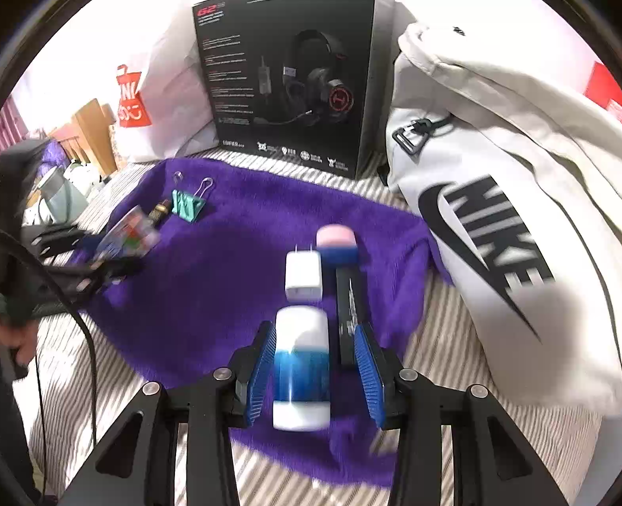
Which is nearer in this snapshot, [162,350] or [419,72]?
[419,72]

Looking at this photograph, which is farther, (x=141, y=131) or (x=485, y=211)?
(x=141, y=131)

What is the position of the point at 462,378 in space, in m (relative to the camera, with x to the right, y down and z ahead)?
(0.125, 0.101, 0.151)

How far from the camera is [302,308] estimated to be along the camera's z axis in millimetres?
153

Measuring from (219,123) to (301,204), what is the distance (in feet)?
0.635

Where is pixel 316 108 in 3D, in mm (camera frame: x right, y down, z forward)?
(6, -153, 224)

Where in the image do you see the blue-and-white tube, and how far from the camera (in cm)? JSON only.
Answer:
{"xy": [301, 369], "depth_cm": 13.1}

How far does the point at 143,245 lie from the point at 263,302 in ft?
0.389

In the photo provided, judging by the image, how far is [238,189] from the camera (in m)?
0.251

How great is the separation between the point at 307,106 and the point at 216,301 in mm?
214

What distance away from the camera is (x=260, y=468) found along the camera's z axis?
0.394ft

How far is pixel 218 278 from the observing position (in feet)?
0.675

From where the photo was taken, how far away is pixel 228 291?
199mm

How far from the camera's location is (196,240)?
0.756 feet

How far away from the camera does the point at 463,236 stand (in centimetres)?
15.1

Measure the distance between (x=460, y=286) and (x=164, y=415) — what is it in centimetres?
20.4

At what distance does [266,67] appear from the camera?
201mm

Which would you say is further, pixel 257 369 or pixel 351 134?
pixel 351 134
